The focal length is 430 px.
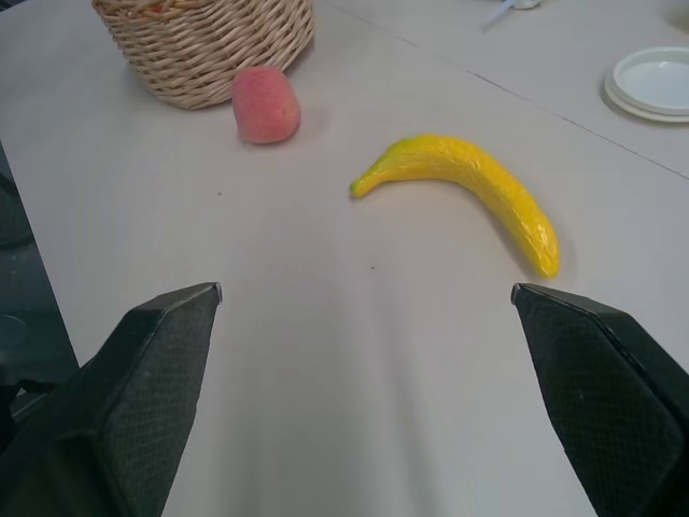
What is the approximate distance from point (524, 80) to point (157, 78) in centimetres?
33.5

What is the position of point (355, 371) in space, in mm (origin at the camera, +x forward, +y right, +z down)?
(256, 10, 68)

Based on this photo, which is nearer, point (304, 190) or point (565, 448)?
point (565, 448)

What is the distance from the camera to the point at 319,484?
0.224 m

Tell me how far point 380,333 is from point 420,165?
0.410 ft

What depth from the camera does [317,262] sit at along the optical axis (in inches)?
12.02

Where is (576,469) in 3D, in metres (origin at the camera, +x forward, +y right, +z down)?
(0.076, 0.043, 0.038)

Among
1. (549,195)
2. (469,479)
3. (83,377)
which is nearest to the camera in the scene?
(83,377)

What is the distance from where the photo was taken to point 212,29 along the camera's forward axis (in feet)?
1.161

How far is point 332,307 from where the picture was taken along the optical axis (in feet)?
0.928

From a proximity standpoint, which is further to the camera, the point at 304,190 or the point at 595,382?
the point at 304,190

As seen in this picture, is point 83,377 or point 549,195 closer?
point 83,377

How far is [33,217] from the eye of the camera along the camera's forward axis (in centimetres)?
38.6

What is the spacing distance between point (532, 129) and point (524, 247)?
5.22 inches

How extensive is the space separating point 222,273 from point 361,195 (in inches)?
4.66

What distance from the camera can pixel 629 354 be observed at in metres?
0.064

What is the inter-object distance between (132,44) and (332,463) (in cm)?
37.5

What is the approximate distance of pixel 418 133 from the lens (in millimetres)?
360

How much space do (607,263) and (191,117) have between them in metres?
0.377

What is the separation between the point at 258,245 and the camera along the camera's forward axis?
0.323 metres

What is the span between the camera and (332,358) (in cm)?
26.3

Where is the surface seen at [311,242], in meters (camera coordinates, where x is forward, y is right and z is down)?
(0.316, -0.021, -0.011)

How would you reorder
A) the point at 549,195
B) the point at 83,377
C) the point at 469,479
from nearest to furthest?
the point at 83,377
the point at 469,479
the point at 549,195
